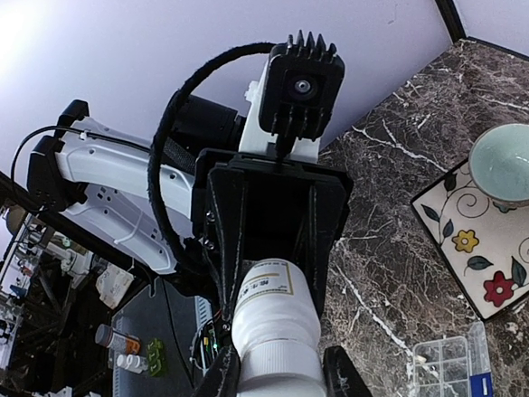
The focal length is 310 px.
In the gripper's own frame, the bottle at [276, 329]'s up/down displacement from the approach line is 1.2 cm up.
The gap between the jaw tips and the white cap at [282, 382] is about 1.8 cm.
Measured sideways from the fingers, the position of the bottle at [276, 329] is 0.2 cm left.
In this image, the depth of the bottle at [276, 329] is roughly 9.2 cm.
